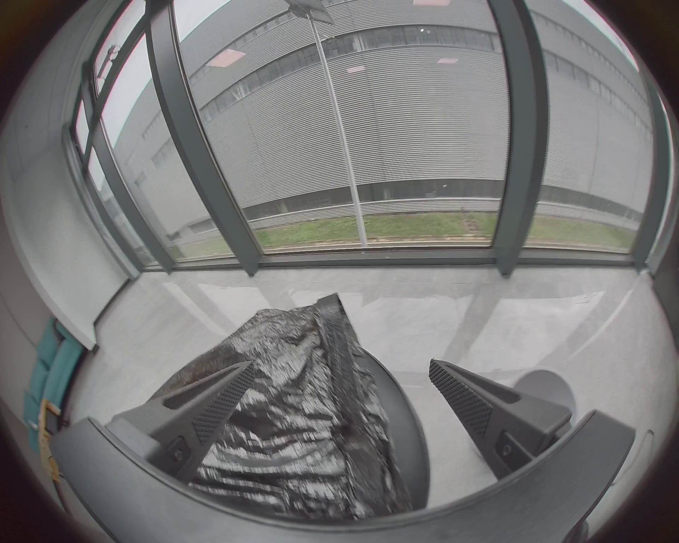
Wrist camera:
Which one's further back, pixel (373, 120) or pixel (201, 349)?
Pixel (201, 349)
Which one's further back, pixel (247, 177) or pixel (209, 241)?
Pixel (209, 241)
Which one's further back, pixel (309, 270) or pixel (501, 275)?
Pixel (309, 270)
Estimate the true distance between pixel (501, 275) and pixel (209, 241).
Around 1965 mm
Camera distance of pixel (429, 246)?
Around 901 mm
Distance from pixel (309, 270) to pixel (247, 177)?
Around 635 mm
